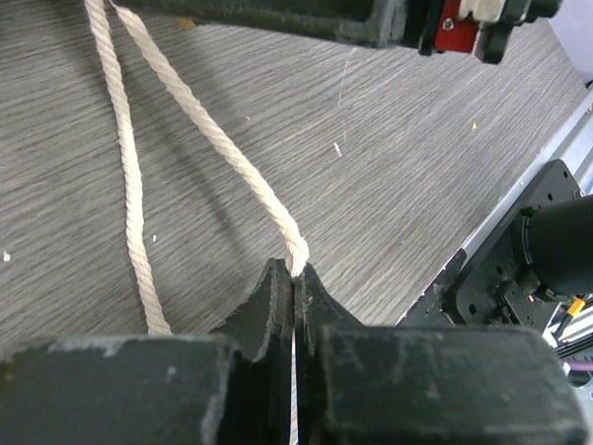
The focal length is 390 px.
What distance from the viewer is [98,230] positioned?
14.9 cm

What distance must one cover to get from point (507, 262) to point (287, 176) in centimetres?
16.4

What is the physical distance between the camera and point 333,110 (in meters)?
0.224

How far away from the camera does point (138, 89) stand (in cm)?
17.1

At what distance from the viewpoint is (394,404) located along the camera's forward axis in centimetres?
3.0

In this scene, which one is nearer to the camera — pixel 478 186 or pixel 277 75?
pixel 277 75

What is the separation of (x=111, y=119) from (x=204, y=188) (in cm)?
4.7

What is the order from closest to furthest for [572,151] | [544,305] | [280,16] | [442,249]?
[280,16] < [442,249] < [544,305] < [572,151]

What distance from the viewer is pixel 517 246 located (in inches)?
10.16

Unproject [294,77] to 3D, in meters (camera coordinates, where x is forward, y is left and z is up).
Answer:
(0.216, 0.001, 0.081)

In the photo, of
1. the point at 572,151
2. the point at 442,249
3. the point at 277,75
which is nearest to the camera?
the point at 277,75

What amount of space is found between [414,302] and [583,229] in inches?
4.46

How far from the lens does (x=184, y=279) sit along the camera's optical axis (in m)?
0.160

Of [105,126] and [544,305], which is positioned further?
[544,305]

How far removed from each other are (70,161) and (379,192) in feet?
0.512

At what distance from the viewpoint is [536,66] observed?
0.366 meters

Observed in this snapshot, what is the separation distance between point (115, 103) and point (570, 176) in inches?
13.78

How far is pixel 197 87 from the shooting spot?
7.31 inches

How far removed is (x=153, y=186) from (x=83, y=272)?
0.143 feet

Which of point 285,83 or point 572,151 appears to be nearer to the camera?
point 285,83

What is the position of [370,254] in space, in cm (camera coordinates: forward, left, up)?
(21.2, -4.0, -1.7)

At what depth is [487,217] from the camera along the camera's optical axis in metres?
0.271

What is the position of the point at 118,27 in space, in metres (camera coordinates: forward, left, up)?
(0.174, 0.080, 0.088)
